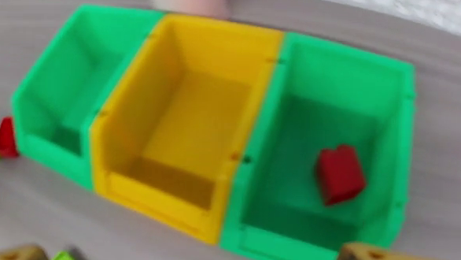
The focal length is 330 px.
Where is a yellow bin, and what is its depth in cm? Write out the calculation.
Position in the image: (223, 29)
Edges: (144, 212), (208, 18)
Span in the image = sqrt((208 - 144)^2 + (212 - 18)^2) = 204 px
True span: about 18.2 cm
Distance = focal length * true span / span in the image = 330 * 18.2 / 204 = 29.4 cm
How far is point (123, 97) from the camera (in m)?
0.28
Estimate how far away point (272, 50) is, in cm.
26.6
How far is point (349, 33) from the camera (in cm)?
36.1
